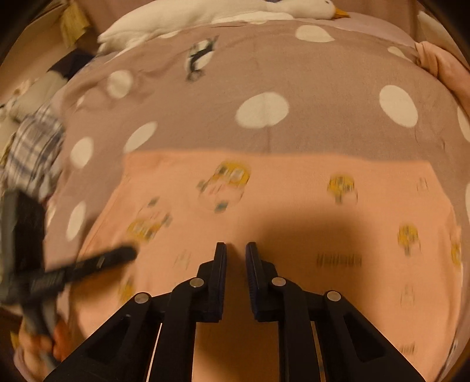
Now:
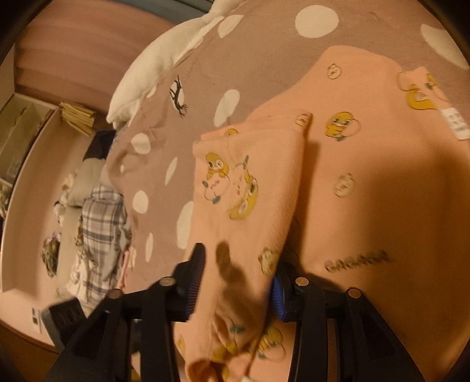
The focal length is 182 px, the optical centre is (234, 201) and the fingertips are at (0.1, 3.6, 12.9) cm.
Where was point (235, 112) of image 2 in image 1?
[278, 126]
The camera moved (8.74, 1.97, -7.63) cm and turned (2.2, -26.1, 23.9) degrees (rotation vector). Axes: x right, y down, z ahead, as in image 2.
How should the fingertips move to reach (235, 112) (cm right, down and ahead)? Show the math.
Match in image 1: (278, 126)
Lens distortion: small
With the camera's turn undone = (278, 126) rotated by (-2.2, 26.1, -23.9) degrees = (336, 88)
Parallax in x = 336 − 235 = 101 px
Pixels from centre = 336 − 234 = 102 px
Depth = (focal length × move right − pixels from centre × move ahead) ÷ parallax = (182 × 8.74 − 102 × (-7.63)) ÷ 101 = (1590.68 − (-778.26)) ÷ 101 = 2368.94 ÷ 101 = 23.5 cm
Right of the camera ≈ 0.1 cm
Down from the camera ≈ -12.6 cm
Offset = (right, down, depth) − fingertips = (0.1, -12.6, 23.5) − (0.1, 3.6, 12.9) = (0.0, -16.2, 10.6) cm
Between the fingers? no
